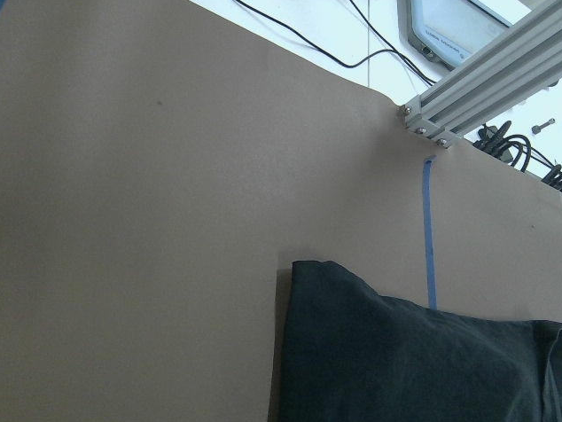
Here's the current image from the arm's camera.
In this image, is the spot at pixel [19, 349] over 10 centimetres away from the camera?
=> Yes
